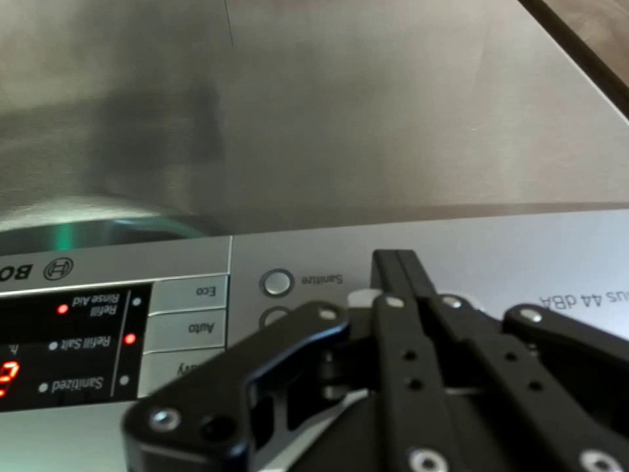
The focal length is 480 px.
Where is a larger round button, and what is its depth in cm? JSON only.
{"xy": [276, 280], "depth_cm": 18.1}
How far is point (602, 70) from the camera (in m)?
0.30
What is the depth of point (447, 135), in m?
0.27
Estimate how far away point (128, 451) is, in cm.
7.9
